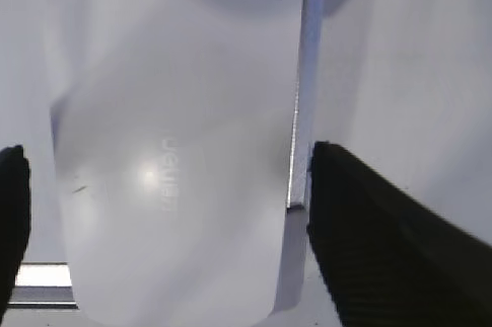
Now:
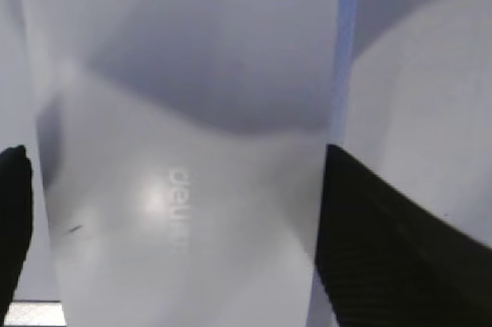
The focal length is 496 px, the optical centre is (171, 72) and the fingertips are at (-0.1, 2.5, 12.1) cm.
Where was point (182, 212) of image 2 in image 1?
[172, 174]
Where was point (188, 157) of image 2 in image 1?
[176, 129]
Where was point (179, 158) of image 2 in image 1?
[169, 130]
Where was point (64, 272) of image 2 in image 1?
[70, 230]
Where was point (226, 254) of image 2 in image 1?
[209, 216]
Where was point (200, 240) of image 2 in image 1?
[187, 202]
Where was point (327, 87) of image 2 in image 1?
[292, 77]
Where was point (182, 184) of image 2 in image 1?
[172, 150]
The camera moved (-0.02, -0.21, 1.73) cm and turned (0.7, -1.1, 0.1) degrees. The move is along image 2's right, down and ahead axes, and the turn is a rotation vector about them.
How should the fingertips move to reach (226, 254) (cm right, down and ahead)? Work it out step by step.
Same point in image 1: (209, 216)
Lens distortion: small
Without the rotation = (209, 216) rotated by (-0.7, 1.1, -0.1) degrees = (219, 223)
Shift in y = 223 − 254 = -31 px
Pixels from centre = 223 − 72 = 151 px
Depth = (focal length × move down − pixels from centre × move ahead) ÷ shift = (496 × (-0.21) − 151 × 1.73) ÷ (-31) = (-104.16 − 261.23) ÷ (-31) = -365.39 ÷ (-31) = 11.8 cm
Right of the camera = (x − centre x) × depth ÷ focal length = (226 − 171) × 11.8 ÷ 496 = 1.3 cm
Down from the camera = (y − centre y) × depth ÷ focal length = (254 − 72) × 11.8 ÷ 496 = 4.3 cm
From the fingertips = (right, down, depth) − fingertips = (1.3, 4.3, 11.8) − (-0.1, 2.5, 12.1) = (1.4, 1.8, -0.3) cm
Between the fingers? maybe
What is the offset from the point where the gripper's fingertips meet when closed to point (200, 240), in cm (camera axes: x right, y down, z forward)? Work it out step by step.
Same point in image 1: (187, 202)
Lens distortion: small
Without the rotation = (187, 202) rotated by (-0.7, 1.1, -0.1) degrees = (197, 209)
Shift in y = 209 − 240 = -31 px
Pixels from centre = 209 − 72 = 137 px
Depth = (focal length × move down − pixels from centre × move ahead) ÷ shift = (496 × (-0.21) − 137 × 1.73) ÷ (-31) = (-104.16 − 237.01) ÷ (-31) = -341.17 ÷ (-31) = 11.0 cm
Right of the camera = (x − centre x) × depth ÷ focal length = (200 − 171) × 11.0 ÷ 496 = 0.6 cm
Down from the camera = (y − centre y) × depth ÷ focal length = (240 − 72) × 11.0 ÷ 496 = 3.7 cm
From the fingertips = (right, down, depth) − fingertips = (0.6, 3.7, 11.0) − (-0.1, 2.5, 12.1) = (0.7, 1.2, -1.1) cm
Between the fingers? yes
